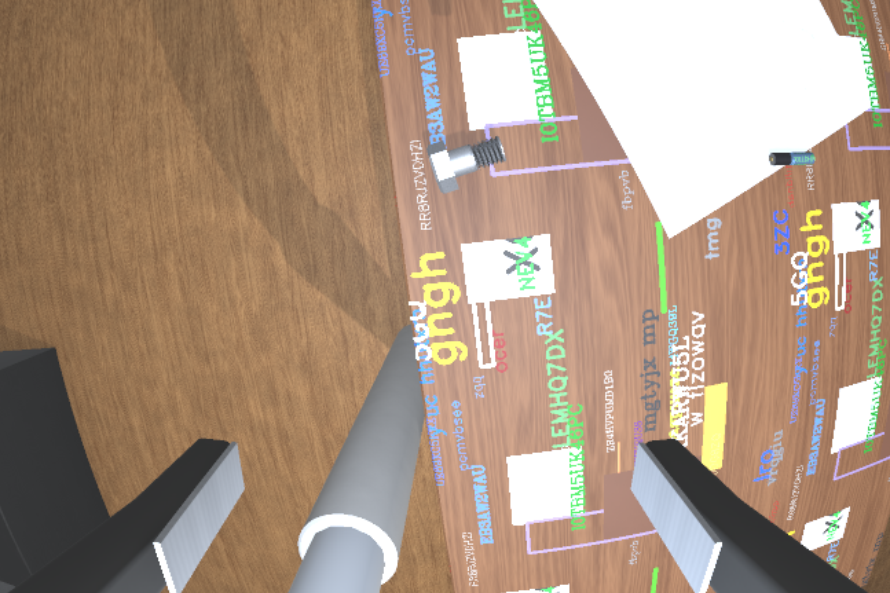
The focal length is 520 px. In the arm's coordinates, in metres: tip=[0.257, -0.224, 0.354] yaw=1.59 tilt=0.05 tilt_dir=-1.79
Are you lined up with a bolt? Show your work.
Bolt: pixel (462, 161)
Going straight down, the gripper lands at: (456, 281)
Offset right in the image ≈ 0.005 m
Offset up in the image ≈ 0.086 m
Image right, in the arm's axes = (cos(yaw), sin(yaw)) = (cos(1.59), sin(1.59)) = (-0.019, 1.000)
Image up, in the arm's axes = (-sin(yaw), cos(yaw)) = (-1.000, -0.019)
Move = offset right × image right + offset up × image up = 0.005 × (-0.019, 1.000) + 0.086 × (-1.000, -0.019) = (-0.086, 0.003) m
New position = tip + move = (0.257, -0.224) + (-0.086, 0.003) = (0.171, -0.221) m
Distance to move = √((-0.086)² + 0.003²) = 0.086 m
Lined up (within 0.02 m)? 0.086 ≥ 0.02, so no
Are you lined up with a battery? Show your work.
Battery: pixel (791, 158)
Going straight down, the gripper lands at: (456, 281)
Offset right in the image ≈ 0.274 m
Offset up in the image ≈ 0.102 m
Image right, in the arm's axes = (cos(yaw), sin(yaw)) = (cos(1.59), sin(1.59)) = (-0.019, 1.000)
Image up, in the arm's axes = (-sin(yaw), cos(yaw)) = (-1.000, -0.019)
Move = offset right × image right + offset up × image up = 0.274 × (-0.019, 1.000) + 0.102 × (-1.000, -0.019) = (-0.107, 0.272) m
New position = tip + move = (0.257, -0.224) + (-0.107, 0.272) = (0.150, 0.048) m
Distance to move = √((-0.107)² + 0.272²) = 0.292 m
Lined up (within 0.02 m)? 0.292 ≥ 0.02, so no
